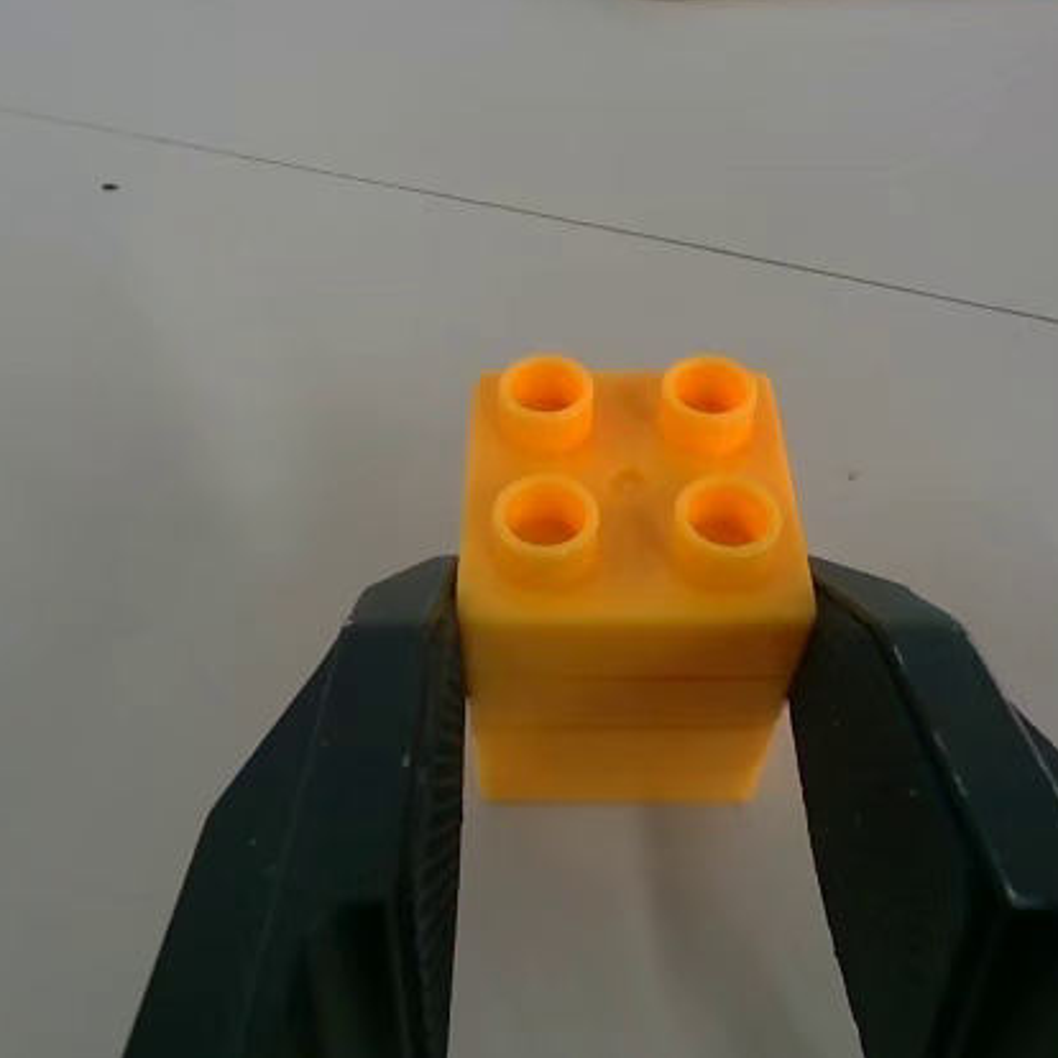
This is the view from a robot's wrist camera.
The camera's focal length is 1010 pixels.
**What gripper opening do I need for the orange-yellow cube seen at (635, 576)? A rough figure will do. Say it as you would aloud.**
Three centimetres.

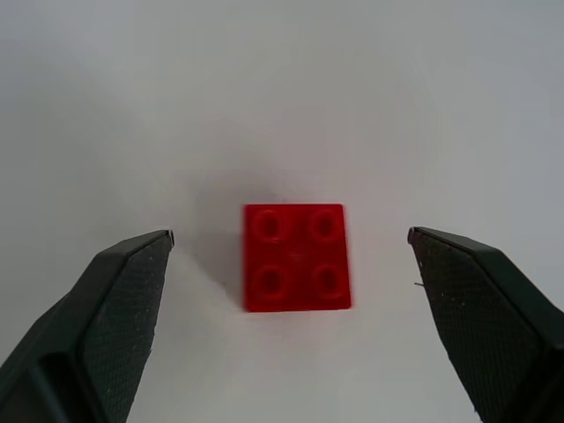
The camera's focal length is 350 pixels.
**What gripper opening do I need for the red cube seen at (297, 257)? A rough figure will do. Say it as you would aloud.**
Three centimetres.

